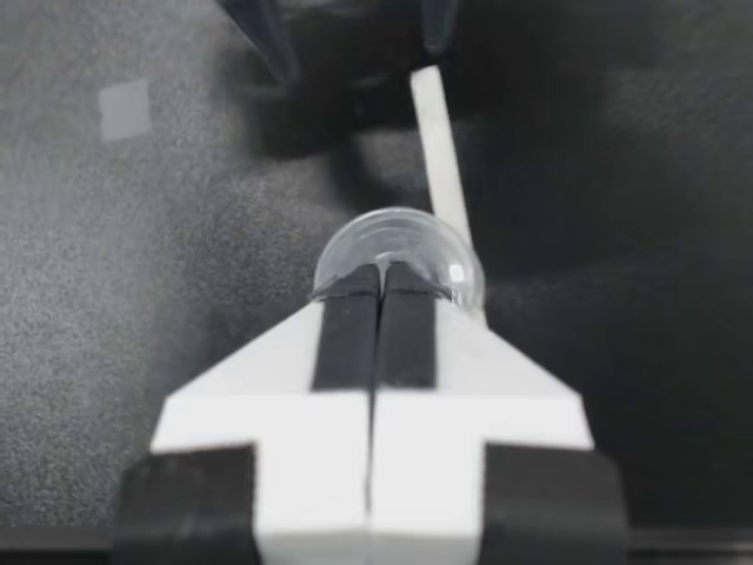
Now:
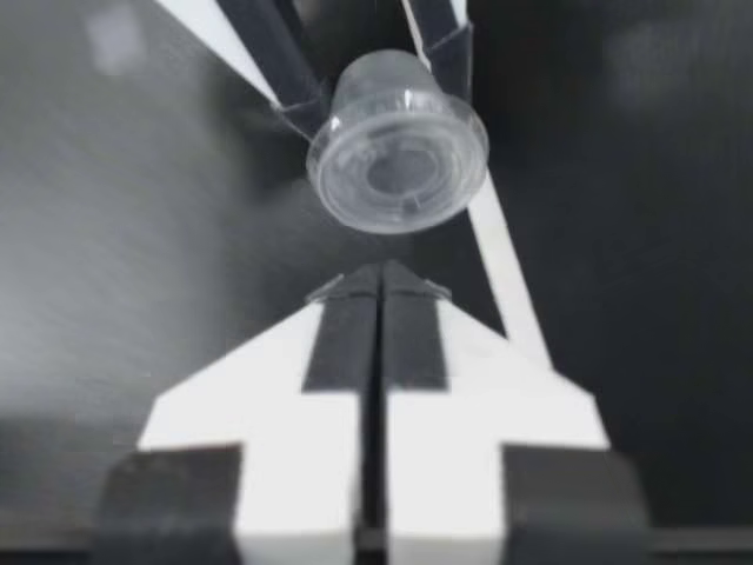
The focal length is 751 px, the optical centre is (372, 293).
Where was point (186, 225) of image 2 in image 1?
[166, 312]
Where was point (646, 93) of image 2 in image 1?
[646, 272]
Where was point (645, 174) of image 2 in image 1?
[634, 351]
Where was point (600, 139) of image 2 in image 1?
[597, 308]
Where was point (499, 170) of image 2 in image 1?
[495, 318]
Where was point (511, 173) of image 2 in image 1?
[506, 324]
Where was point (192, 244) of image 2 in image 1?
[170, 333]
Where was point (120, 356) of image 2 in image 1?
[76, 436]
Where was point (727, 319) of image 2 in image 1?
[693, 507]
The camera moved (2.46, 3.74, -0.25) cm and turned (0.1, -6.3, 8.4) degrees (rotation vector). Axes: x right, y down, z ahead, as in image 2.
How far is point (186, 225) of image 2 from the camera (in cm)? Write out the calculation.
Same point in image 1: (166, 312)
Lens distortion: small
With the camera's turn undone = (166, 312) rotated by (-0.1, 6.3, -8.4) degrees = (257, 336)
Parallax in y = 336 - 225 = 111 px
Pixels from centre = 336 - 293 = 43 px
Depth = (focal length * move down - pixels from centre * move ahead) / parallax = (751 * 3.74 - 43 * (-0.25)) / 111 = (2808.74 - (-10.75)) / 111 = 2819.49 / 111 = 25.4 cm
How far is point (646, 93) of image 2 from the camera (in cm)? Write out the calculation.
Same point in image 1: (646, 272)
Lens distortion: small
With the camera's turn undone = (646, 272) rotated by (-0.1, 6.3, -8.4) degrees = (737, 224)
Parallax in y = 224 - 93 = 131 px
Pixels from centre = 224 - 293 = -69 px
Depth = (focal length * move down - pixels from centre * move ahead) / parallax = (751 * 3.74 - (-69) * (-0.25)) / 131 = (2808.74 - 17.25) / 131 = 2791.49 / 131 = 21.3 cm
